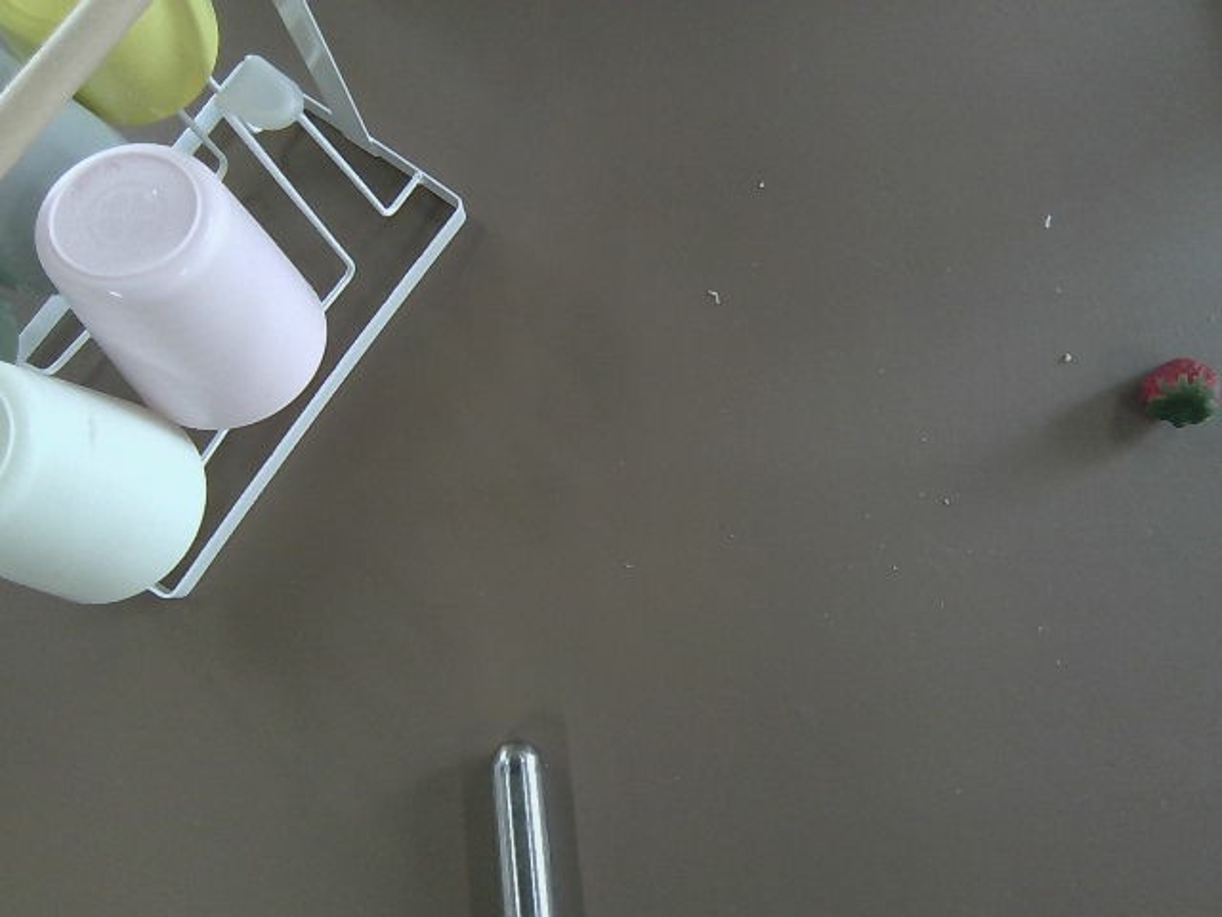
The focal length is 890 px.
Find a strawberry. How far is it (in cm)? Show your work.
Location: (1180, 390)
Edges: (1179, 358), (1179, 426)
Apparent size = 426 - 358 = 68 px
Actual size ≈ 3.3 cm
Distance = focal length * actual size / apparent size = 890 * 3.3 / 68 = 43.2 cm
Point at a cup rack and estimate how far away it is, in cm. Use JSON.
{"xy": [337, 109], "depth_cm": 40.7}
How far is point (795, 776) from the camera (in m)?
0.405
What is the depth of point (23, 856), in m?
0.385
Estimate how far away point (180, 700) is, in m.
0.397
